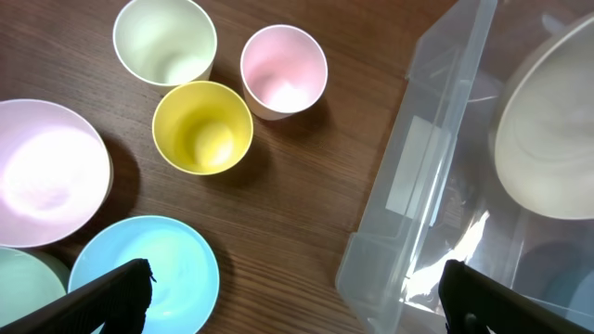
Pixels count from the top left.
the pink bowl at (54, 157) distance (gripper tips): 300 mm.
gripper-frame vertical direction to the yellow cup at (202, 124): Down.
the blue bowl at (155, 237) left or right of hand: Left.
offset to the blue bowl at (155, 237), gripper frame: Left by 142 mm, down by 122 mm, forward by 166 mm.
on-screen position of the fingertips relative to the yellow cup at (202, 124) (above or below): Below.
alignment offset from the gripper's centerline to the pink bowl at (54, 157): Left by 231 mm, down by 43 mm.
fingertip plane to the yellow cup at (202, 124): 232 mm.
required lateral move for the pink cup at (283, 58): Left.
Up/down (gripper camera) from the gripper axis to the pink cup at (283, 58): Up.
